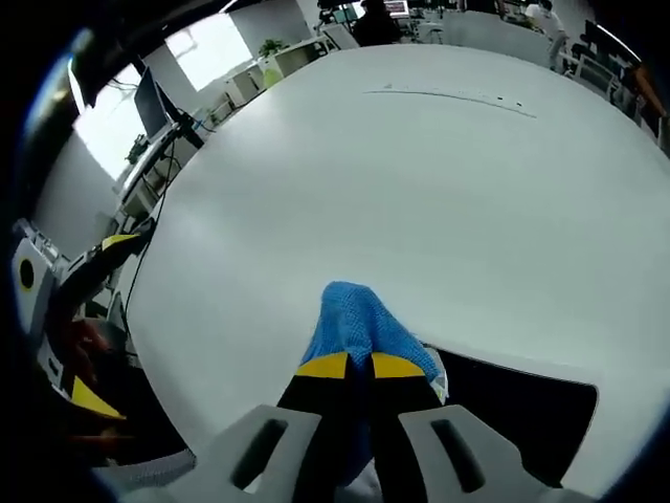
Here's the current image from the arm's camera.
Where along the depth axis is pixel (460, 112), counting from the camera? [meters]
0.23 m.
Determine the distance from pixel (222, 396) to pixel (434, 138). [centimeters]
34 cm or so.
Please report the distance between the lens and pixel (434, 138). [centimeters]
Roughly 21 cm.
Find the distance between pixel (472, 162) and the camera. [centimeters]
Maybe 19 cm.
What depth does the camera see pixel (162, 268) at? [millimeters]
Depth: 255 mm.
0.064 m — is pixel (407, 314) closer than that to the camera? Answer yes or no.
No.
